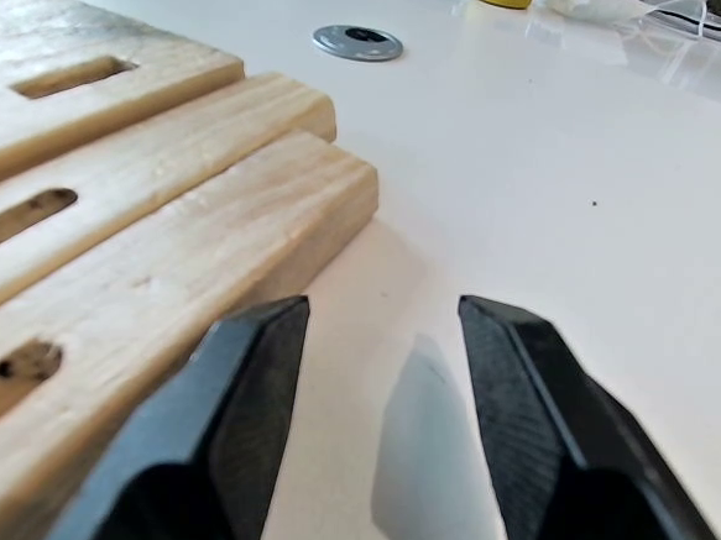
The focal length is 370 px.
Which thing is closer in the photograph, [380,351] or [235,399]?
[235,399]

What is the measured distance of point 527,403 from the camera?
2.34 inches

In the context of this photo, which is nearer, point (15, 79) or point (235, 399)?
point (235, 399)

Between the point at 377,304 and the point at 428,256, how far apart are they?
29 mm

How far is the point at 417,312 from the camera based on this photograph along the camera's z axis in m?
0.115

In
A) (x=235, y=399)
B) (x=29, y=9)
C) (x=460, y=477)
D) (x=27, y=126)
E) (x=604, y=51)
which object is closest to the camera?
(x=235, y=399)

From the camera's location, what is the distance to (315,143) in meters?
0.132

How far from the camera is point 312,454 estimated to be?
0.082m

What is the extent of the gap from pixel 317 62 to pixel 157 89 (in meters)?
0.130

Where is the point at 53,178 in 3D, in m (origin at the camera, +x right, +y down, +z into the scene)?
(-0.081, -0.024, 0.103)

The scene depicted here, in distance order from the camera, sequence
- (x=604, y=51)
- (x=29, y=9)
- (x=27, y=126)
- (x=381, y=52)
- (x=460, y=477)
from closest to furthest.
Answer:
(x=460, y=477), (x=27, y=126), (x=29, y=9), (x=381, y=52), (x=604, y=51)

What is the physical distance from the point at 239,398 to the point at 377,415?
0.043 m

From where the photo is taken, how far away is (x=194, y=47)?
0.160 meters

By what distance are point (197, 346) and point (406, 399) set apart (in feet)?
0.171

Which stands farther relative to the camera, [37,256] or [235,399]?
[37,256]

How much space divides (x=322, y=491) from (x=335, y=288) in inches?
2.26

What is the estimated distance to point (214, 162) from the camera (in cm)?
11.7

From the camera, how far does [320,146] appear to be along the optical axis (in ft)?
0.433

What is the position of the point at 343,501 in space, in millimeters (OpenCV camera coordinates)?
(-4, 49, 77)

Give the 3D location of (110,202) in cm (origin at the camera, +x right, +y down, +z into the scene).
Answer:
(-6.3, -1.7, 9.9)

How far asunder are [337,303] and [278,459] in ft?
0.156

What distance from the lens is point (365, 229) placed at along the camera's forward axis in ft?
0.452

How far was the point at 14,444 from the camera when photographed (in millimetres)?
59
